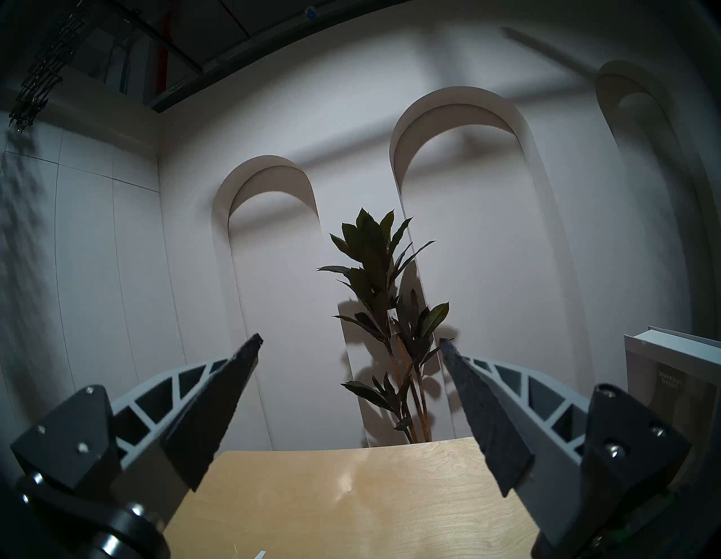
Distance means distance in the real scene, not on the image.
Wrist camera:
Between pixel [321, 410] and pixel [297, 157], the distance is 1.7 metres.
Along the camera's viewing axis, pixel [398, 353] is 1.5 metres out.
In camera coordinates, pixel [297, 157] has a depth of 1.7 metres.
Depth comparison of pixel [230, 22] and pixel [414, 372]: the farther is pixel [230, 22].
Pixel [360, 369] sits 1.6 metres from the camera.
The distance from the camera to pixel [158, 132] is 2.0 metres.
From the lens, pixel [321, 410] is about 1.8 metres away.
